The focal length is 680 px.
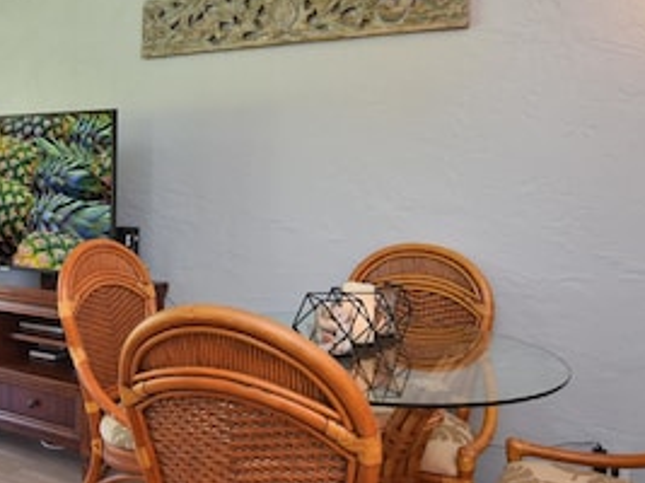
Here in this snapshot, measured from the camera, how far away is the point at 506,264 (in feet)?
7.85

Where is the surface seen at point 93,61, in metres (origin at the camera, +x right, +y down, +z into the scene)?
(-1.07, -0.84, 2.98)

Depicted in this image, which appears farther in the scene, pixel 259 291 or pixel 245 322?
pixel 259 291

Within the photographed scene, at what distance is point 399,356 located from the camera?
1854 mm

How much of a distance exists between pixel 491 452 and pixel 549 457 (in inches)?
29.0

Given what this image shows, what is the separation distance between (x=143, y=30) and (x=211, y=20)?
354mm

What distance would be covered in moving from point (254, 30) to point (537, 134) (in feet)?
3.60

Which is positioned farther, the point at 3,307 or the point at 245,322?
the point at 3,307

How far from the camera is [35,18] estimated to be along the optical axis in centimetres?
310

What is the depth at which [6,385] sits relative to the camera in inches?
107

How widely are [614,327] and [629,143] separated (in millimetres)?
556

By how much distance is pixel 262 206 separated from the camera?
271 centimetres

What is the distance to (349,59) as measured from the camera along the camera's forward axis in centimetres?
253

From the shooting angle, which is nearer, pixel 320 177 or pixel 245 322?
pixel 245 322

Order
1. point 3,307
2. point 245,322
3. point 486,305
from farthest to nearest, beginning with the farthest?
1. point 3,307
2. point 486,305
3. point 245,322

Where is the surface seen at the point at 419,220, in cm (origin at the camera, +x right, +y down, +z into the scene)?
(31, -8, 248)

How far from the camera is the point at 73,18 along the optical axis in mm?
3011

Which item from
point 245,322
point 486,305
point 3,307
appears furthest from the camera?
point 3,307

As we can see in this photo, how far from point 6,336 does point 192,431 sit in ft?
6.78

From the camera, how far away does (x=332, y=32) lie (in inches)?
99.2

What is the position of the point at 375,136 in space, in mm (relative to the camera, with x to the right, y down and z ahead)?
(172, -384, 2513)

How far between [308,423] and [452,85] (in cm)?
166

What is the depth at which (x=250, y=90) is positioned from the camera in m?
2.69
